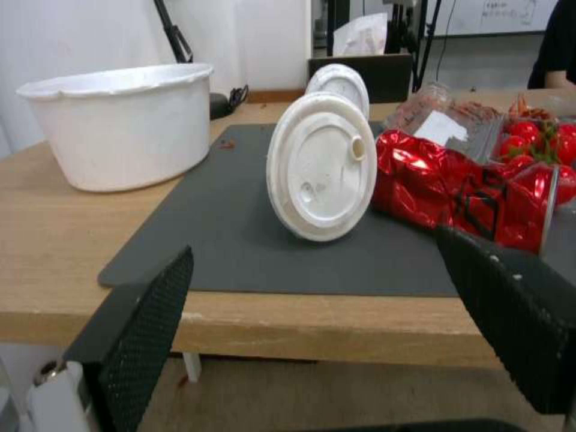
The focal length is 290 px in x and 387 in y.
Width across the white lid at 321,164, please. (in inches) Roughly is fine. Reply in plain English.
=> Measured across, the white lid at 321,164 comes to 3 inches.
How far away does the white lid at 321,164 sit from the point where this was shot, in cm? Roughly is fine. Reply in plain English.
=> From where the picture was taken, the white lid at 321,164 is about 22 centimeters away.
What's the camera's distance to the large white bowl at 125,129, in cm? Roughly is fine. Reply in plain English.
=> Relative to the camera, the large white bowl at 125,129 sits at a depth of 32 centimeters.
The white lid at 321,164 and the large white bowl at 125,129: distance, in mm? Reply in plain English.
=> The white lid at 321,164 and the large white bowl at 125,129 sit about 230 millimeters from each other.
